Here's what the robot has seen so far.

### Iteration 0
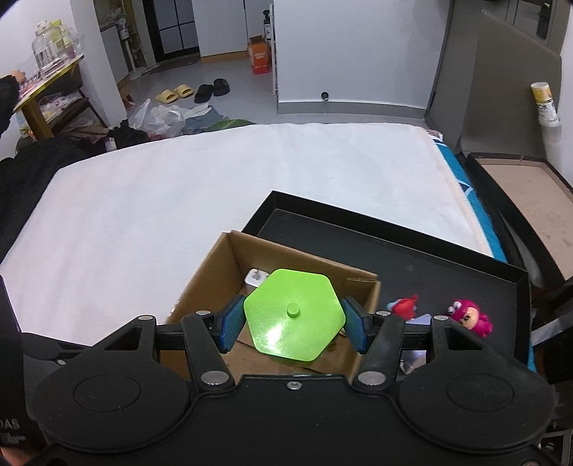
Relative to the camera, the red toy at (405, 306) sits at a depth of 0.240 meters.
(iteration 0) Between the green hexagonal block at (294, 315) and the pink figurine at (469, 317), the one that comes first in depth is the green hexagonal block.
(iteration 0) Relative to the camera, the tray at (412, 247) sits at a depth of 0.336 meters.

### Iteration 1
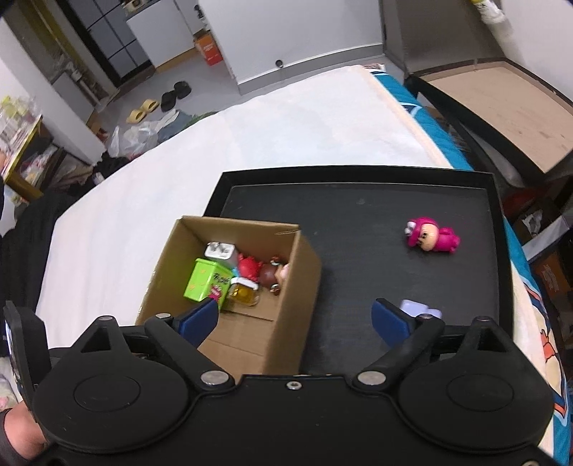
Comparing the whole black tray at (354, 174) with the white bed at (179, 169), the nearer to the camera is the whole black tray.
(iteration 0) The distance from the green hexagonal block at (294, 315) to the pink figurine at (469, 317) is 0.241 meters.
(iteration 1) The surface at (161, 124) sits 1.379 meters from the camera.
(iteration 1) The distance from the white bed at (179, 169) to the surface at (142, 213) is 0.115 meters.
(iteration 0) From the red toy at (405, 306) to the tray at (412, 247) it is 0.122 meters.
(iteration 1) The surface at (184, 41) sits 1.780 meters from the camera.
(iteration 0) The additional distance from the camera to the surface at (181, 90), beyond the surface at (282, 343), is 1.442 meters.
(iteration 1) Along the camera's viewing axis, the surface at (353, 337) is 0.270 meters out.
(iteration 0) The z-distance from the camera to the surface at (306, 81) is 1.254 meters.
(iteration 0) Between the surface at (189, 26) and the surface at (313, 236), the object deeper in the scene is the surface at (189, 26).
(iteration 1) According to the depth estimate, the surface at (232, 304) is 0.306 meters from the camera.
